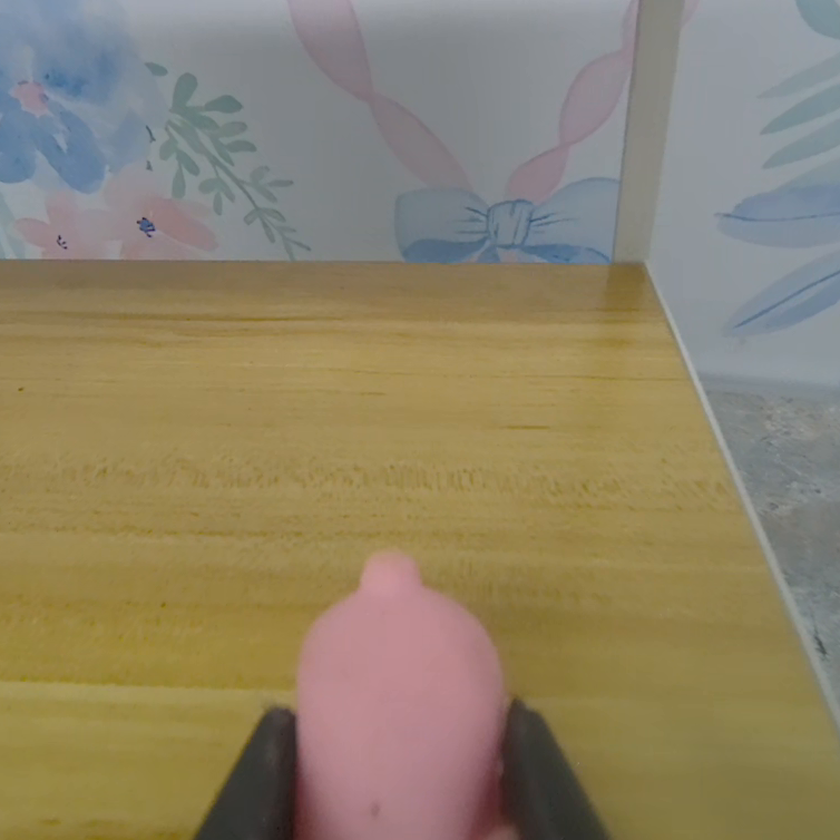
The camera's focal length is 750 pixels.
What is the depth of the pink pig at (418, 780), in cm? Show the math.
True size ~ 2.2 cm
Opposite edges: (299, 766), (497, 790)
Size in the image = sqrt((497 - 299)**2 + (790 - 766)**2) = 199 px
Distance = focal length * true size / size in the image = 750 * 2.2 / 199 = 8.3 cm
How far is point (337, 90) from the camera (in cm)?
43.4
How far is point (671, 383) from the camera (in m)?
0.19
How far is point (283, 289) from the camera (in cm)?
22.8
